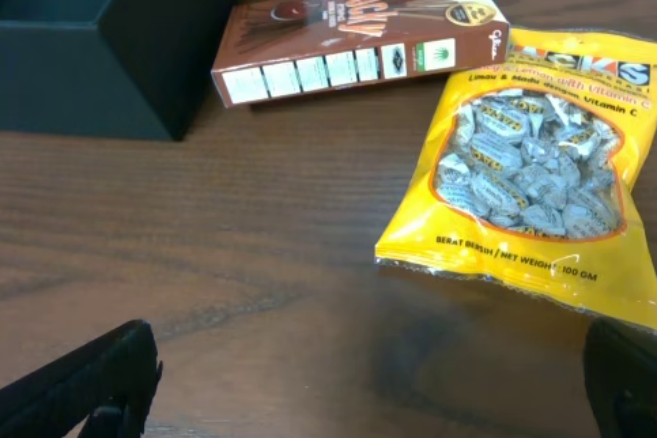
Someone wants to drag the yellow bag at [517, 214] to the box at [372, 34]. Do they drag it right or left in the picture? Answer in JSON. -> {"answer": "left"}
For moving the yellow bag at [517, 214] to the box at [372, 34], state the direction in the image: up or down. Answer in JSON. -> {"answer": "up"}
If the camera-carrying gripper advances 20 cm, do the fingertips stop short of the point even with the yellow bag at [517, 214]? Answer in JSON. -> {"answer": false}
